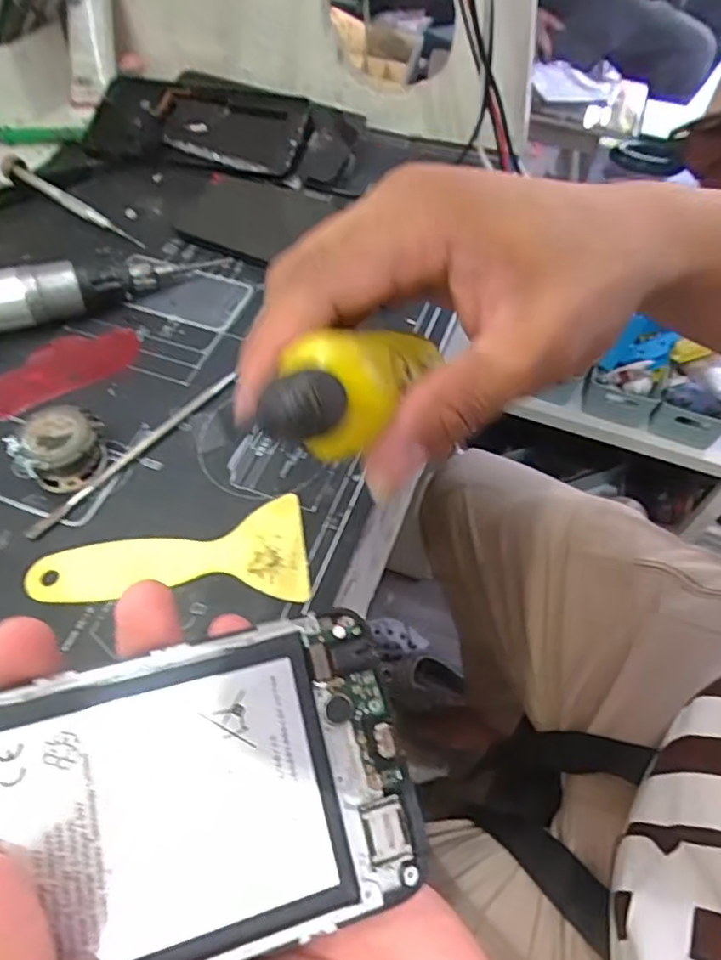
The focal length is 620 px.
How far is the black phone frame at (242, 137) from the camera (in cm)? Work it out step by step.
Endpoints: (156, 112), (305, 140)
Real size ≈ 11.4 cm
Apparent size = √((305 − 156)² + (140 − 112)²) = 152 px
Depth = focal length × real size ÷ apparent size = 620 × 11.4 ÷ 152 = 46.5 cm
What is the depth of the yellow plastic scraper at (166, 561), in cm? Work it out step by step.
Endpoints: (26, 572), (309, 570)
Real size ≈ 13.1 cm
Apparent size = √((309 − 26)² + (572 − 570)²) = 283 px
Depth = focal length × real size ÷ apparent size = 620 × 13.1 ÷ 283 = 28.7 cm
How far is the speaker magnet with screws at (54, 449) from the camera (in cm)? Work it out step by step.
Endpoints: (5, 449), (105, 449)
Real size ≈ 4.9 cm
Apparent size = 105 − 5 = 100 px
Depth = focal length × real size ÷ apparent size = 620 × 4.9 ÷ 100 = 30.4 cm
